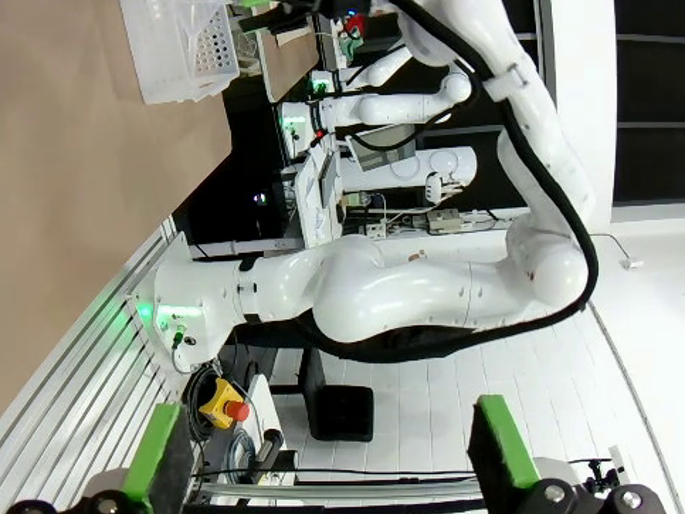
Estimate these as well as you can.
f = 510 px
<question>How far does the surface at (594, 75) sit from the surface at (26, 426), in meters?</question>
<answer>~4.681 meters</answer>
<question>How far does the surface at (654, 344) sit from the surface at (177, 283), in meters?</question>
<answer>~3.430 meters</answer>
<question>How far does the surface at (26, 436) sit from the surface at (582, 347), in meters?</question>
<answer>~3.462 meters</answer>
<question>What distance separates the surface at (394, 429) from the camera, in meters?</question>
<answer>~2.944 meters</answer>
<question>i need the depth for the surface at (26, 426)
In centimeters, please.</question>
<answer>~50.6 centimeters</answer>
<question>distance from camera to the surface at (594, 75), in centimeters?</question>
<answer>~395.7 centimeters</answer>
